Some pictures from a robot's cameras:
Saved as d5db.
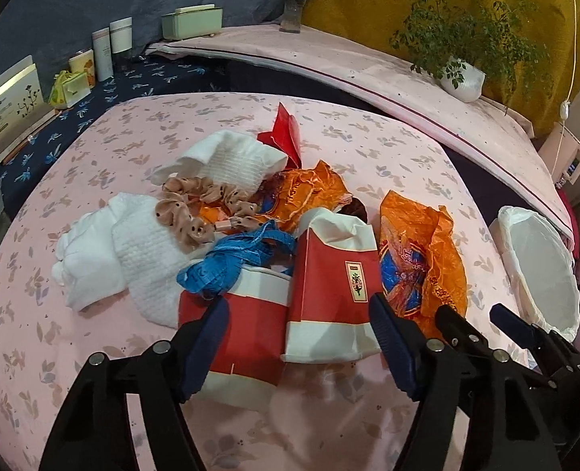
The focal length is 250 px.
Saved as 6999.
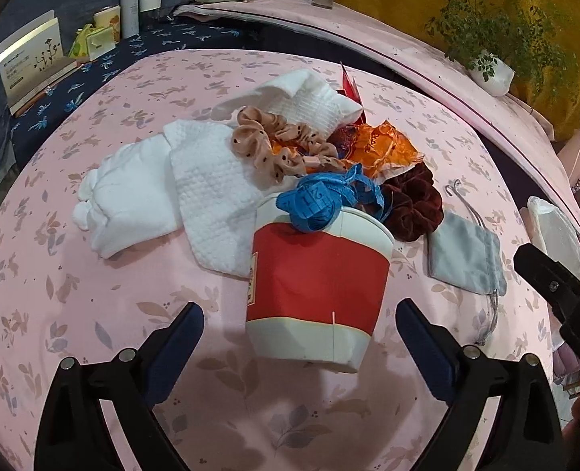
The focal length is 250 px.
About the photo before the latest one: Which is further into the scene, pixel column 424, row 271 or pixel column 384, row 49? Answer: Pixel column 384, row 49.
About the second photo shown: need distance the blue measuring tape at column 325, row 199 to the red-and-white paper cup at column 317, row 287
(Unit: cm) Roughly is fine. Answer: 4 centimeters.
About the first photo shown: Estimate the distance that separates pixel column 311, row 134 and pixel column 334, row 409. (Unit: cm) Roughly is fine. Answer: 32 centimeters.
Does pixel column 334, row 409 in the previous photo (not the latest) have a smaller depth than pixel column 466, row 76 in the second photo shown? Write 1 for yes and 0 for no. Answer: 1
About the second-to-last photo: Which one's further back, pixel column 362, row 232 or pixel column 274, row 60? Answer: Pixel column 274, row 60.
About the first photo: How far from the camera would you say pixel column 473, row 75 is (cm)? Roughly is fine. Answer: 49 centimeters.
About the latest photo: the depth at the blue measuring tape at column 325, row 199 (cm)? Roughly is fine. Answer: 10 centimeters.
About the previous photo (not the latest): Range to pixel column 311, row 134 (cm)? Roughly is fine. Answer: 32 centimeters.
